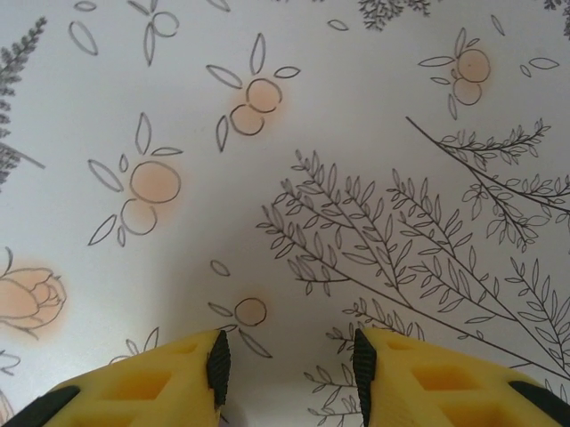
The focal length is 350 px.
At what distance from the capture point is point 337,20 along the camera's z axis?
0.096 metres

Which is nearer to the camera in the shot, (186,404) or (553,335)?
(186,404)

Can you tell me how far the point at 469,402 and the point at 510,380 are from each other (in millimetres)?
12

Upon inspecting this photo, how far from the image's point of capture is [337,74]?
0.096 m

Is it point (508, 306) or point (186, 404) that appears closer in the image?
point (186, 404)

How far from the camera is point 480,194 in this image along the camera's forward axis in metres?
0.101

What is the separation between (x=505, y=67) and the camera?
101 mm

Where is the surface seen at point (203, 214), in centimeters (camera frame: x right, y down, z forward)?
(-2.2, 0.0, 9.3)

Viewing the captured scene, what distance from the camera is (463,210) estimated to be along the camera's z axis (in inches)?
3.96

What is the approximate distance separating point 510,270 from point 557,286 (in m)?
0.016

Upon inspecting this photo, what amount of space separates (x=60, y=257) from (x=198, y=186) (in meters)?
0.040

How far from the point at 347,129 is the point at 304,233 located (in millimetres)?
31

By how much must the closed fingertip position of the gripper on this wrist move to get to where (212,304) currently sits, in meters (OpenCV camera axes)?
(-0.021, -0.011, 0.001)

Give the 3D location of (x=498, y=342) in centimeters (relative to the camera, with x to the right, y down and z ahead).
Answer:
(6.3, 3.9, 10.3)

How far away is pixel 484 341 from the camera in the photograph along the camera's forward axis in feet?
0.335

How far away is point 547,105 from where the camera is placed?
0.102 m

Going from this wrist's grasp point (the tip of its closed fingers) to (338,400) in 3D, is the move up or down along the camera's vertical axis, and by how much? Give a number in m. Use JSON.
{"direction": "down", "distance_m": 0.018}

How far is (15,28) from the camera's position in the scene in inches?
3.44

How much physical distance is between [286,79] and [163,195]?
4.5cm

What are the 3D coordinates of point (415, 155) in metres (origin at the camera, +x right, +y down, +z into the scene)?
(0.036, -0.017, 0.099)

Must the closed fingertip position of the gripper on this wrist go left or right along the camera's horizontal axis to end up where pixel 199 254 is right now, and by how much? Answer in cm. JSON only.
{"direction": "left", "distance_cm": 2.5}

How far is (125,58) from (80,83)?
1.3 centimetres

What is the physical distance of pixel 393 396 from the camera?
64mm

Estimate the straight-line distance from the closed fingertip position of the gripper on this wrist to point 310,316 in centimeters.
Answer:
0.9
